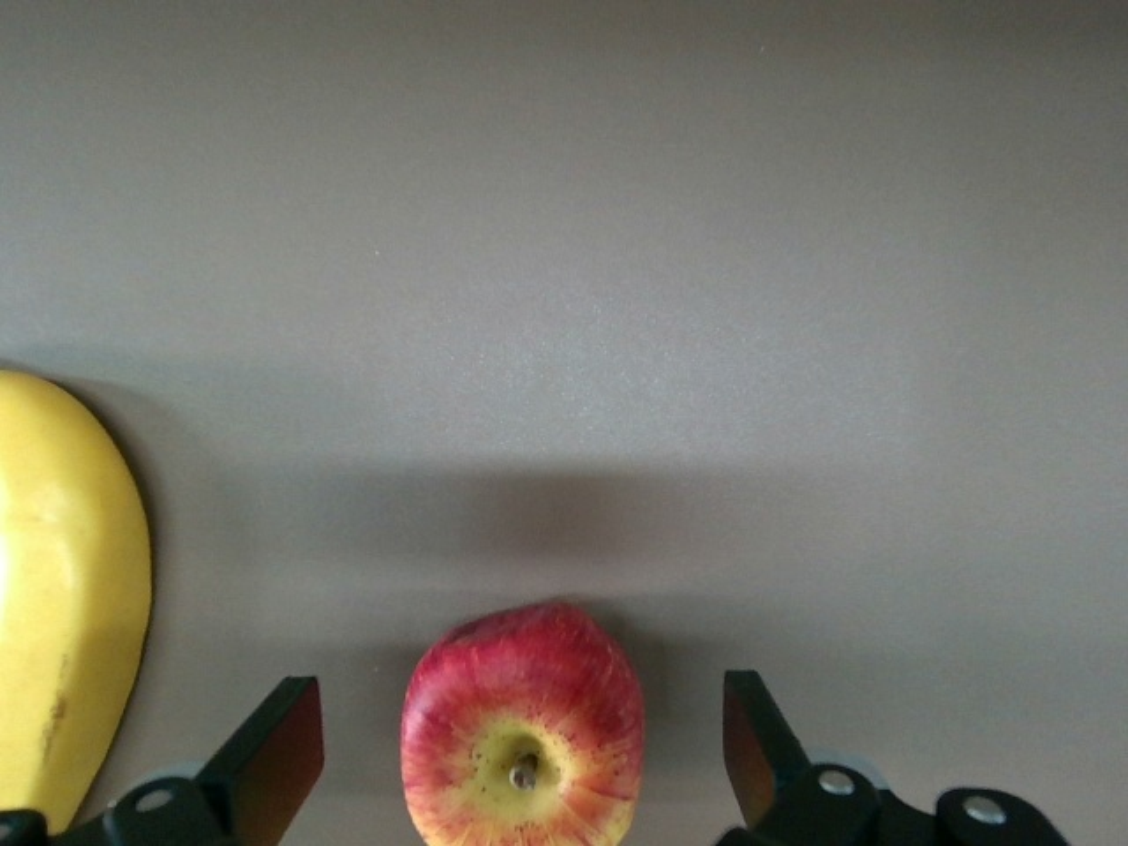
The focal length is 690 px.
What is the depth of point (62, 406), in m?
0.21
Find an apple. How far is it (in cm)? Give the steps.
Pixel: (522, 704)
Edge pixels: (402, 723), (642, 723)
Size in the image = 642 − 402 = 240 px
Real size ≈ 6.2 cm
Depth = focal length × real size ÷ size in the image = 690 × 6.2 ÷ 240 = 17.8 cm
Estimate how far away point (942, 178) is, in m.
0.22
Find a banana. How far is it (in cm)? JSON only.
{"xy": [76, 564], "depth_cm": 20.0}
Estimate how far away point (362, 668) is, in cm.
22.5
